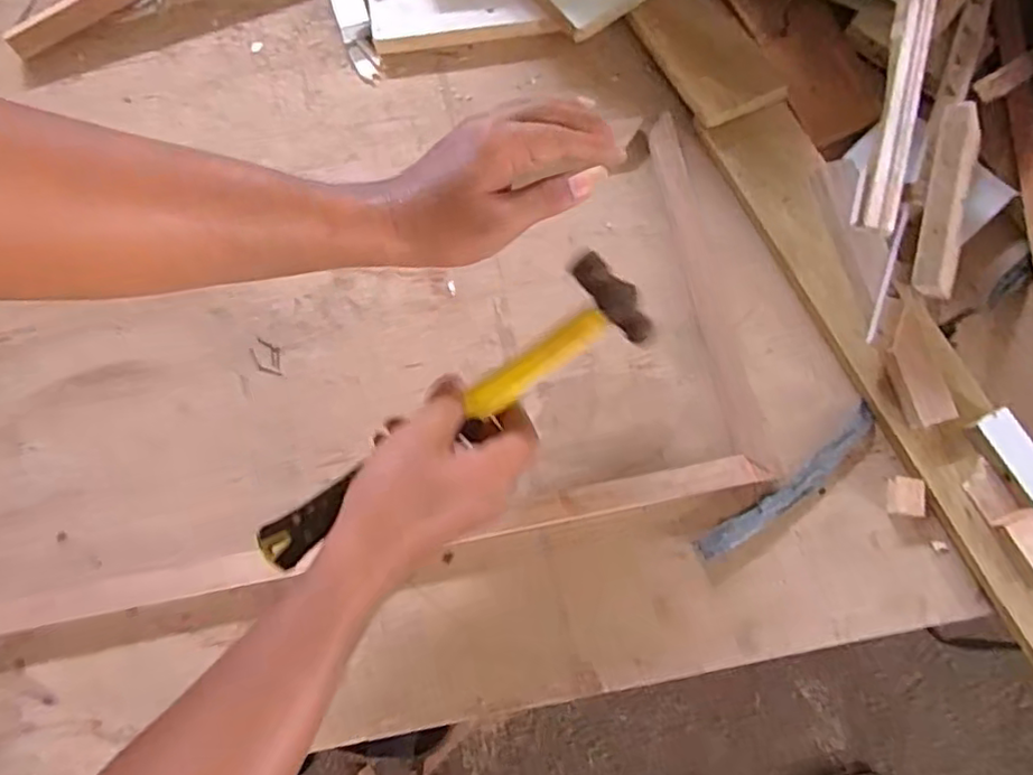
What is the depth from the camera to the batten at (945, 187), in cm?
47.8
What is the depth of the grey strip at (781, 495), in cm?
51.6
